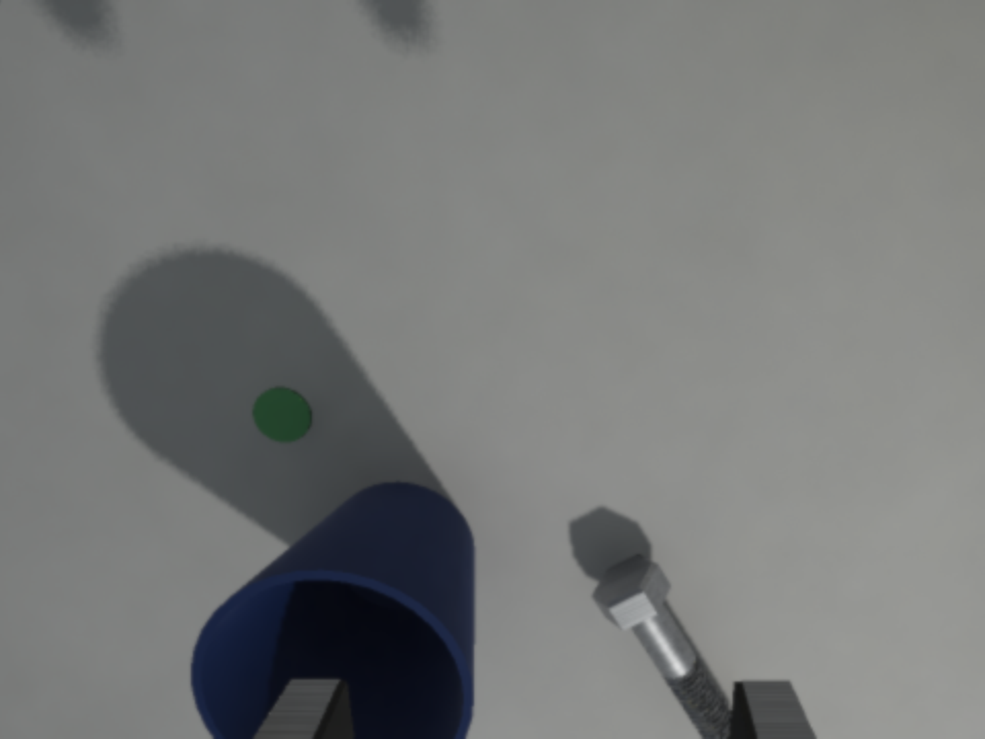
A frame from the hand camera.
The coin lies at roughly 0.27 meters from the camera.
The cup lies at roughly 0.28 meters from the camera.
The bolt lies at roughly 0.27 meters from the camera.
The surface at (600, 265) lies at roughly 0.25 meters from the camera.
The surface at (161, 181) lies at roughly 0.25 meters from the camera.
The surface at (616, 68) lies at roughly 0.23 meters from the camera.
